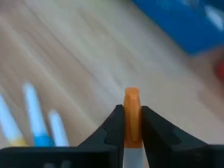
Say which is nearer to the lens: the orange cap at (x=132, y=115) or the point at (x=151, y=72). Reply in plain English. The orange cap at (x=132, y=115) is nearer.
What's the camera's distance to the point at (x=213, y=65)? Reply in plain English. Approximately 0.209m.
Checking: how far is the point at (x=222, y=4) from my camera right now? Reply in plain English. Maybe 0.223m.
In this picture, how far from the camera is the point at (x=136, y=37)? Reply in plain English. Estimated at 0.206m.
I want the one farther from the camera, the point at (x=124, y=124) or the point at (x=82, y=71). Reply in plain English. My answer is the point at (x=82, y=71).
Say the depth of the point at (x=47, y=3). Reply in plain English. The camera is 0.204m from the point at (x=47, y=3).
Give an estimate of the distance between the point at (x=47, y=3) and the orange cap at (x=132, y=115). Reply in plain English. It comes to 0.185m.
